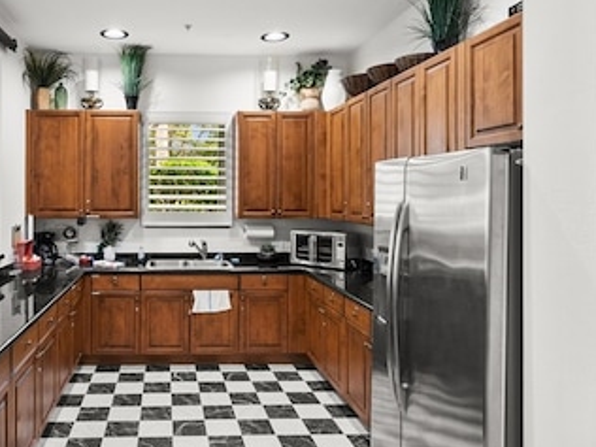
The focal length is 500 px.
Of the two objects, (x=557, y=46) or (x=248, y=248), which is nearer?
(x=557, y=46)

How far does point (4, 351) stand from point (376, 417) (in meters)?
1.80

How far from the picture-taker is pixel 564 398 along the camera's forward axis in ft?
5.50

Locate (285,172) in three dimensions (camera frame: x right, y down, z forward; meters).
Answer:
(-0.16, -0.49, 4.87)

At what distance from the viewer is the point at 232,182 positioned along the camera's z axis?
16.5 ft

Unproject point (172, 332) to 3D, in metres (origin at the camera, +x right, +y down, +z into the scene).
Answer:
(-1.14, 0.97, 4.42)

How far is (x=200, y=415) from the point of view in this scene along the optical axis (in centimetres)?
349

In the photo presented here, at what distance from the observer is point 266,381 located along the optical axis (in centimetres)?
428

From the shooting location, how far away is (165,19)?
12.4 ft

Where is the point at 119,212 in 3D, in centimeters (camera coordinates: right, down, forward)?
(-168, -10, 450)

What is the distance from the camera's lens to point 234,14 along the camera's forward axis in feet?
12.3

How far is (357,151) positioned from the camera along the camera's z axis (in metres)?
4.04

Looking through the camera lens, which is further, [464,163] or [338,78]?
[338,78]

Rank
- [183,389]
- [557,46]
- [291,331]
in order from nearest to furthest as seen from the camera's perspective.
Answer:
[557,46], [183,389], [291,331]

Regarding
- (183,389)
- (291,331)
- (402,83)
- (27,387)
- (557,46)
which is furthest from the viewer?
(291,331)

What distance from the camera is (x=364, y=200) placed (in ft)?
12.9

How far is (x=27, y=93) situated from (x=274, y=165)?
2436 mm

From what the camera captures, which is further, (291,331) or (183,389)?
(291,331)

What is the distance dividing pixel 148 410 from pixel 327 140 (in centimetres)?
272

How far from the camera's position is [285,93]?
512cm

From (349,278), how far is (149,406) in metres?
1.88

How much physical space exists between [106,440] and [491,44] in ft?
9.71

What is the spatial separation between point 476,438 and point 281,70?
4.04 meters
